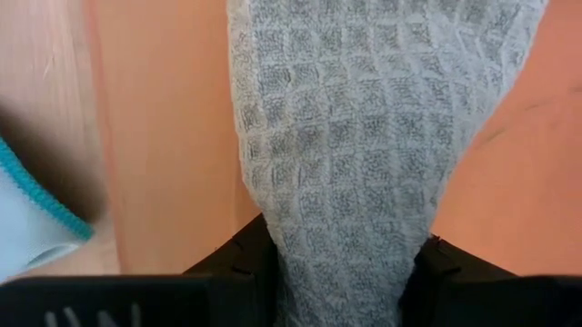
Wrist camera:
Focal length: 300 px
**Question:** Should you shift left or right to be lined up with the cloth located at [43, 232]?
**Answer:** left

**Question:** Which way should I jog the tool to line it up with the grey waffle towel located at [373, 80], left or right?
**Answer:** right

